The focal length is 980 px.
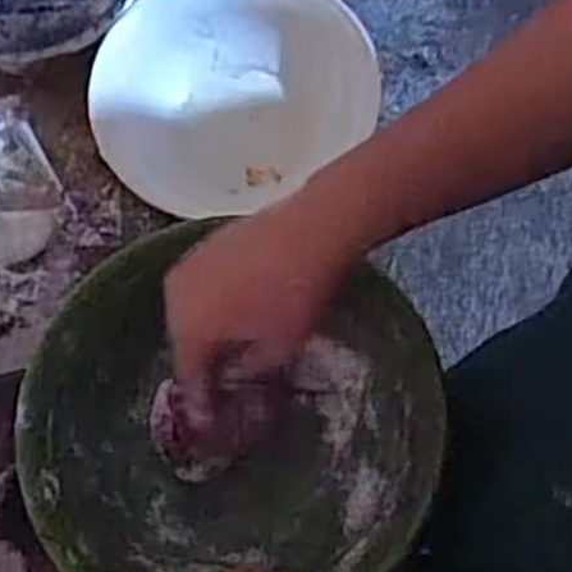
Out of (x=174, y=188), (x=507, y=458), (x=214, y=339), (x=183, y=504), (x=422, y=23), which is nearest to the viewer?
(x=214, y=339)

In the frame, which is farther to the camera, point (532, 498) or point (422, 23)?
point (422, 23)

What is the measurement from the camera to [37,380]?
1.865 feet

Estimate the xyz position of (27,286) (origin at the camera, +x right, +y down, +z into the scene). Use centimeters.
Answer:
(-17.9, 0.1, 69.2)

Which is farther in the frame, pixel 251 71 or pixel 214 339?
pixel 251 71

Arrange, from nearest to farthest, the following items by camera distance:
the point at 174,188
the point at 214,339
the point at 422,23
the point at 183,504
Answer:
1. the point at 214,339
2. the point at 183,504
3. the point at 174,188
4. the point at 422,23

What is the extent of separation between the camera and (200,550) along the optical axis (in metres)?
0.614

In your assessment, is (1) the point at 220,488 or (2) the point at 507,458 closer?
(2) the point at 507,458

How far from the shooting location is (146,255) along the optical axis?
59.6cm

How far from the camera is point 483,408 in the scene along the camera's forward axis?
1.856ft

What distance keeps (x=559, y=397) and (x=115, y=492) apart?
278mm

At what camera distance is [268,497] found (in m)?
0.628

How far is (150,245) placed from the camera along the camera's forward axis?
1.950ft

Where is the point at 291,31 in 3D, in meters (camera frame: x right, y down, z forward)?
(0.004, -0.172, 0.680)

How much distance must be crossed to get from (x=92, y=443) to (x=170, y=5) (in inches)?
12.08

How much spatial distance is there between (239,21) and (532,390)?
33.9 cm

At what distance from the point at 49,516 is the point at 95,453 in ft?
0.210

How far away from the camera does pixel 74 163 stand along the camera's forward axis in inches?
28.15

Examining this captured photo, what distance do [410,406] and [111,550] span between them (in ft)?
0.665

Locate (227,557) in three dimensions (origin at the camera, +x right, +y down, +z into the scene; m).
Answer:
(-0.037, 0.171, 0.612)

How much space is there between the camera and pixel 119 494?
0.614 meters

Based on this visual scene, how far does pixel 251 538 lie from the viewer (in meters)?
0.617

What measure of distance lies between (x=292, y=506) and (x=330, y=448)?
45mm
